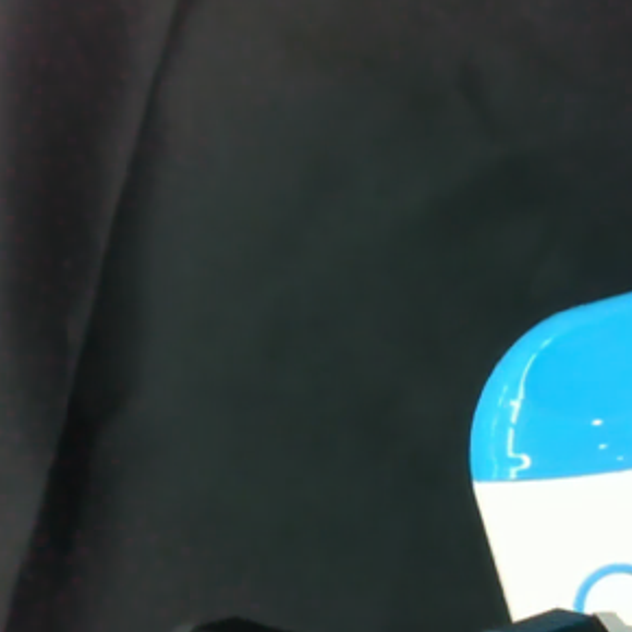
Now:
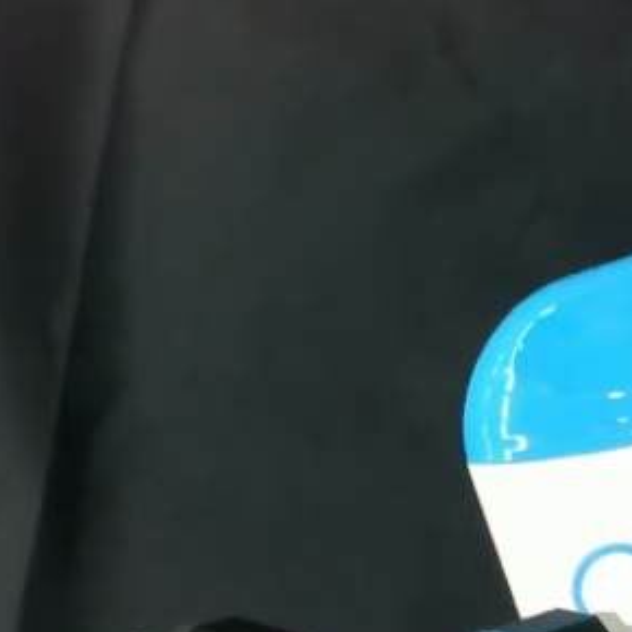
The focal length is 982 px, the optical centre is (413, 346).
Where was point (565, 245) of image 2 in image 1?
[573, 277]
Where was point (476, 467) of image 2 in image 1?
[481, 485]
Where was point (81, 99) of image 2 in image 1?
[113, 109]
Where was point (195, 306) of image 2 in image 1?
[210, 315]
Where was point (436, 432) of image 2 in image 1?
[440, 452]
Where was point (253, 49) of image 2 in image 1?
[284, 73]
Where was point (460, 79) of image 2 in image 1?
[480, 115]
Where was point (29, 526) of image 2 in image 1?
[27, 525]
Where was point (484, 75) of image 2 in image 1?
[503, 113]
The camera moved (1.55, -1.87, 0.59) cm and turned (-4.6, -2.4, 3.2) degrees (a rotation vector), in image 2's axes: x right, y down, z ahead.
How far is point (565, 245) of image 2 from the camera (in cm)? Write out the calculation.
Same point in image 1: (573, 277)
Lens distortion: small
Corrected for the turn = (573, 277) rotated by (4.6, 2.4, -3.2) degrees = (611, 186)
Disparity in y = 186 − 245 = -59 px
Pixels from centre = 186 − 346 = -160 px
Depth = (focal length × move down − pixels from centre × move ahead) / disparity = (982 × (-1.87) − (-160) × 0.59) / (-59) = (-1836.34 − (-94.4)) / (-59) = -1741.94 / (-59) = 29.5 cm
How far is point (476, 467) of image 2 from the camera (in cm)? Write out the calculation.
Same point in image 1: (481, 485)
Lens distortion: small
Corrected for the turn = (481, 485) rotated by (4.6, 2.4, -3.2) degrees = (527, 401)
Disparity in y = 401 − 467 = -66 px
Pixels from centre = 401 − 346 = 55 px
Depth = (focal length × move down − pixels from centre × move ahead) / disparity = (982 × (-1.87) − 55 × 0.59) / (-66) = (-1836.34 − 32.45) / (-66) = -1868.79 / (-66) = 28.3 cm
